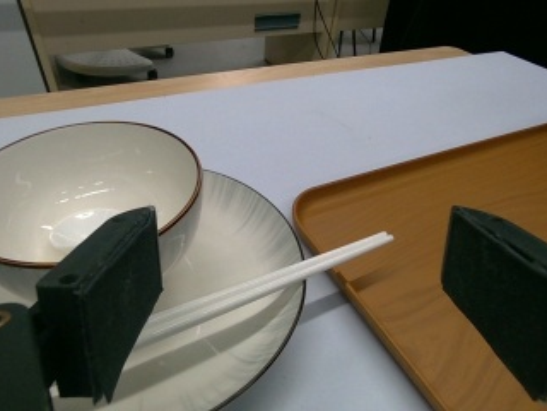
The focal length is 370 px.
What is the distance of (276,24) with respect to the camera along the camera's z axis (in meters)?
1.45

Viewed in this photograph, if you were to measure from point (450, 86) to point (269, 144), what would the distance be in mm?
308

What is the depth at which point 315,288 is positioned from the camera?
0.762 ft

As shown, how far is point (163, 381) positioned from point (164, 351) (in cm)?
1.5

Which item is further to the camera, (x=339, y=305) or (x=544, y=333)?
(x=339, y=305)

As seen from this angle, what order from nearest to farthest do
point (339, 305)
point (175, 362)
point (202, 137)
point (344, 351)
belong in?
point (175, 362) → point (344, 351) → point (339, 305) → point (202, 137)

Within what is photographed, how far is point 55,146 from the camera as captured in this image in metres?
0.21

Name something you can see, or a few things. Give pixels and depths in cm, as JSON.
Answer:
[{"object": "cream bowl", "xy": [76, 194], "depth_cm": 21.4}, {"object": "cream plate", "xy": [243, 249], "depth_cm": 23.9}, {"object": "wooden tray", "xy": [517, 197], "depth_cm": 32.1}]

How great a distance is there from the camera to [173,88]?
1.474 ft

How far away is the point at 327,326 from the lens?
213mm

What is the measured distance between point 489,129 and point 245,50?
193.3 cm

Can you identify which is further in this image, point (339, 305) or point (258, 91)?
point (258, 91)

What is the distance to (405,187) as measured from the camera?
31.8cm

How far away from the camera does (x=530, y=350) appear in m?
0.07

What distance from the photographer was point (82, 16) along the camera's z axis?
1117 mm

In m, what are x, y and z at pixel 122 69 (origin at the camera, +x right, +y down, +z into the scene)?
(-0.659, -0.591, 1.590)

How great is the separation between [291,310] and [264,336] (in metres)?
0.02

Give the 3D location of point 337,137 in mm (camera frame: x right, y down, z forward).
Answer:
(64, -68, 376)
